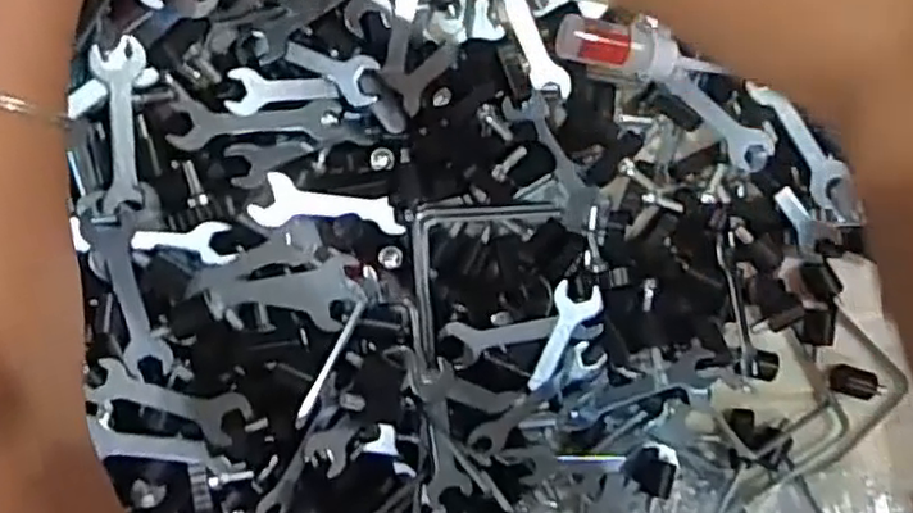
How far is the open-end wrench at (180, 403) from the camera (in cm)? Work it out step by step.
Opposite edges: (98, 361), (253, 415)
True size across the view ≈ 9.1 cm
Size in the image = √((253 - 98)² + (415 - 361)²) = 164 px
Focal length ≈ 870 px
Distance = focal length × true size / size in the image = 870 × 9.1 / 164 = 48.3 cm
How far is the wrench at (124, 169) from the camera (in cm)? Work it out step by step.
Opposite edges: (122, 36), (138, 204)
True size across the view ≈ 9.0 cm
Size in the image = √((138 - 122)² + (204 - 36)²) = 169 px
Distance = focal length × true size / size in the image = 870 × 9.0 / 169 = 46.3 cm
